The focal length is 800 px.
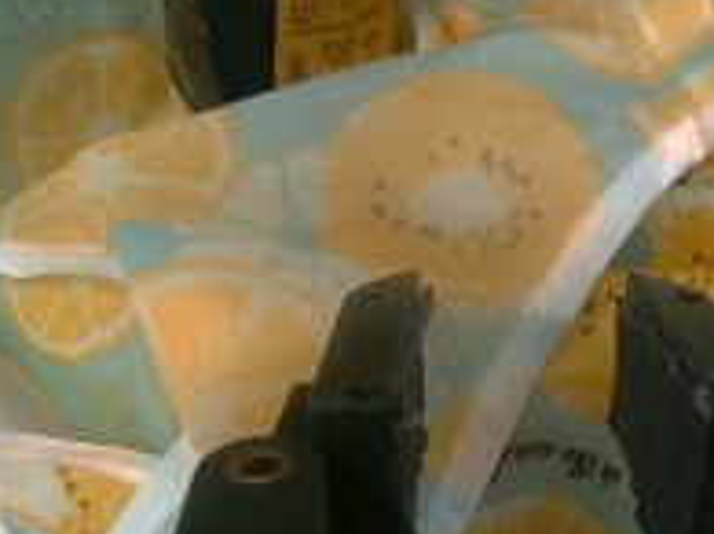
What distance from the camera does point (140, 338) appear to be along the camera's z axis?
151 millimetres

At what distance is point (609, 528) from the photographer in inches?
5.57

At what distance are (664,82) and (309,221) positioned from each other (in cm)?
6.8

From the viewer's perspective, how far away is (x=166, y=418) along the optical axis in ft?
0.477

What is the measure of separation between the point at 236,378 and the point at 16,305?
6.3 cm

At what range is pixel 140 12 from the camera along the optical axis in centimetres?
19.8

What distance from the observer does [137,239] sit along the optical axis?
129 millimetres

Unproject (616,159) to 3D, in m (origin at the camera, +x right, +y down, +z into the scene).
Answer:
(0.045, -0.018, 0.133)

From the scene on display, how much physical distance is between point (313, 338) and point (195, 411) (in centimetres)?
2.1

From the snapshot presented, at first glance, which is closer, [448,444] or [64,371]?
[448,444]

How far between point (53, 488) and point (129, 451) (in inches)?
0.63

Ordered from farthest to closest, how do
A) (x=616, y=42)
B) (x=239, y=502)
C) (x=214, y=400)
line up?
(x=616, y=42)
(x=214, y=400)
(x=239, y=502)

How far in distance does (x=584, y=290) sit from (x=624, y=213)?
17 millimetres

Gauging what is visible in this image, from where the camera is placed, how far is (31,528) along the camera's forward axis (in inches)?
5.94

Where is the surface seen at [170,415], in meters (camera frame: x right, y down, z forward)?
(-0.033, 0.027, 0.145)

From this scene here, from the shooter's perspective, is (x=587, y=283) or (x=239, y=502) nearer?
(x=239, y=502)

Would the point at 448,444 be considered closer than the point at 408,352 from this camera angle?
No

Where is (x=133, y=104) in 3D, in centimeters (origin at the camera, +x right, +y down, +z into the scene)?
(-5.5, -4.0, 20.7)

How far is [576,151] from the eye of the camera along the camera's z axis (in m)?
0.134

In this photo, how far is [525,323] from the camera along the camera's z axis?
0.124 m

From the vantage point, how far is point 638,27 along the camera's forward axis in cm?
14.4

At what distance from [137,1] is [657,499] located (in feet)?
0.543

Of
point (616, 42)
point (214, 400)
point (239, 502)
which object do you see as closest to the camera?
point (239, 502)
